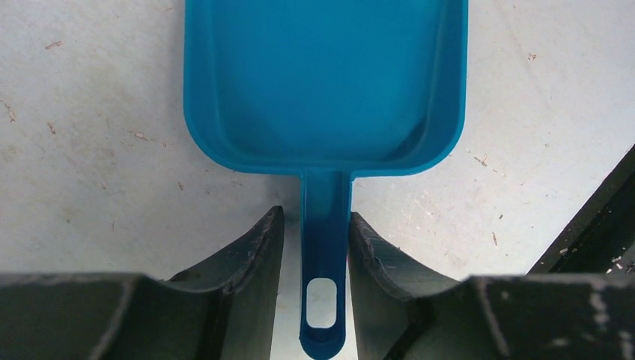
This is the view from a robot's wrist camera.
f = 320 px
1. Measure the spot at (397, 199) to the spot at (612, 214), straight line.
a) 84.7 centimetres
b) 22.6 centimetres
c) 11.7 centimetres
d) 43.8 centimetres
c) 11.7 centimetres
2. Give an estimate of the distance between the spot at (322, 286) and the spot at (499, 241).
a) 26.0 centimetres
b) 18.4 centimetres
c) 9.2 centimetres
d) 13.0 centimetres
c) 9.2 centimetres
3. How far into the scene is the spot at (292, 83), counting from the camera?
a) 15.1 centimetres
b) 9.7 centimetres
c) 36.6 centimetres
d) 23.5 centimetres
a) 15.1 centimetres
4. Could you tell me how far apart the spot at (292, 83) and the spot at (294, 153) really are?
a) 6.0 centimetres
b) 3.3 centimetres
b) 3.3 centimetres
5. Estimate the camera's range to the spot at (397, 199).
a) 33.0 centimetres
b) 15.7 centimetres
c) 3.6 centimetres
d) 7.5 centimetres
b) 15.7 centimetres
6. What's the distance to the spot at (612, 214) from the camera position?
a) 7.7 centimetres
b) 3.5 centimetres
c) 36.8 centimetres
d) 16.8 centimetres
d) 16.8 centimetres
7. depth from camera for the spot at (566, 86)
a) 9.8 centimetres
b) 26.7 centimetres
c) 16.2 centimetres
c) 16.2 centimetres
